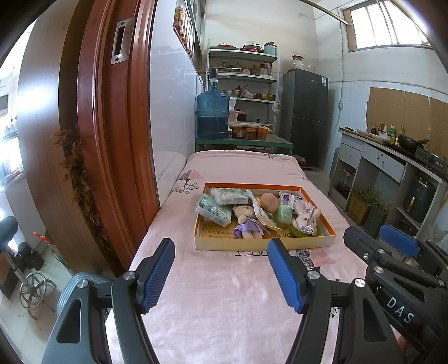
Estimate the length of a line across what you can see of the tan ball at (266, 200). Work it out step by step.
Actual size ~ 4.6 cm
Edge pixels: (261, 195), (276, 209)
Apparent size = sqrt((276 - 261)**2 + (209 - 195)**2) = 21 px
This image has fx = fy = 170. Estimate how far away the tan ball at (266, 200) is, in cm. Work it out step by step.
Distance = focal length * actual size / apparent size = 170 * 4.6 / 21 = 37.2 cm
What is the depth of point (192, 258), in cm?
29.8
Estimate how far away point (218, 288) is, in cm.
24.5
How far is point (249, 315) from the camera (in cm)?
20.2
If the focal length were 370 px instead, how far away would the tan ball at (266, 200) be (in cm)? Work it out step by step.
Distance = focal length * actual size / apparent size = 370 * 4.6 / 21 = 81.0 cm
